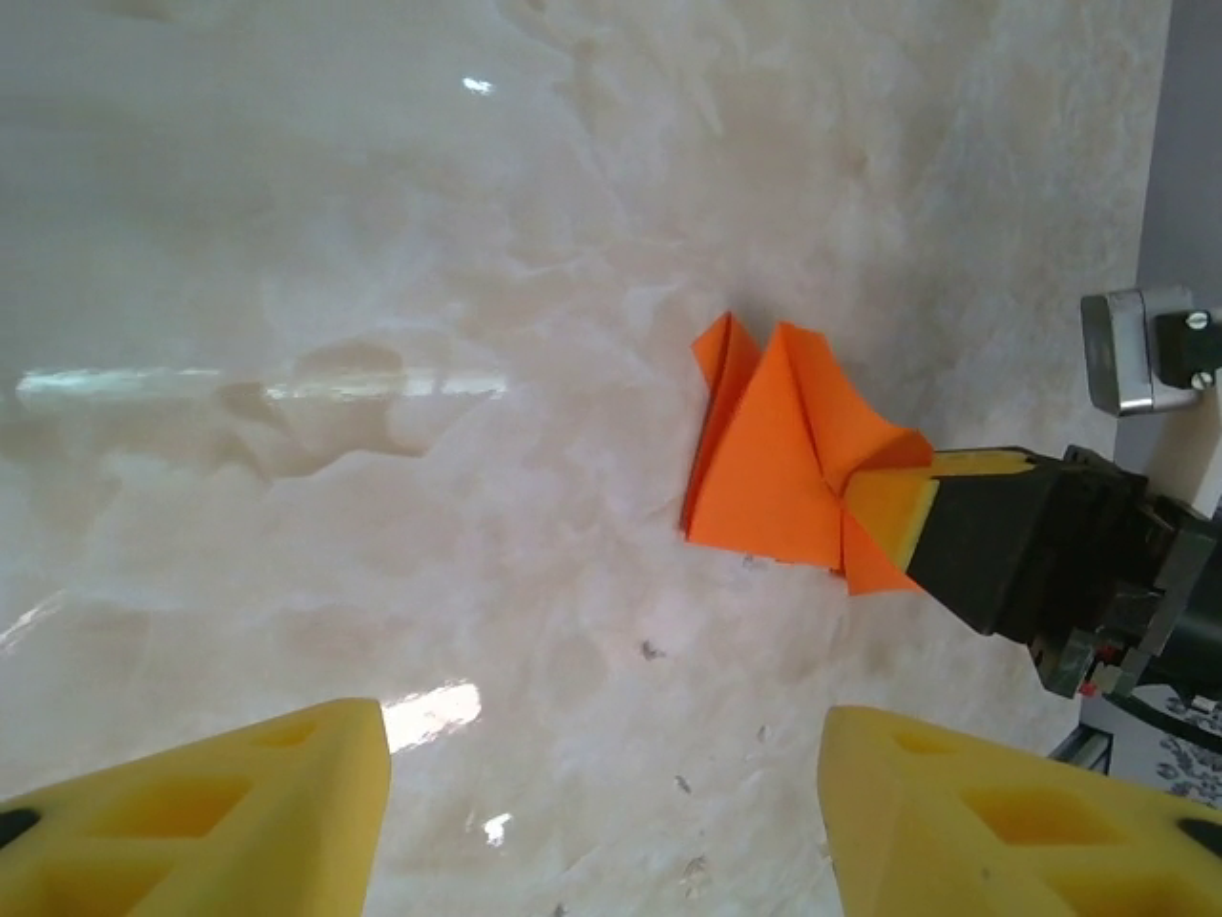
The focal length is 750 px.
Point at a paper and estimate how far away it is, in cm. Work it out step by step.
Location: (791, 428)
Edge pixels: (794, 563), (820, 335)
Apparent size = sqrt((820 - 794)**2 + (563 - 335)**2) = 229 px
Actual size ~ 8.3 cm
Distance from the camera = focal length * actual size / apparent size = 750 * 8.3 / 229 = 27.2 cm
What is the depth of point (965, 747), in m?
0.078
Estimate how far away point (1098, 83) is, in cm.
43.4
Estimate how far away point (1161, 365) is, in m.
0.224
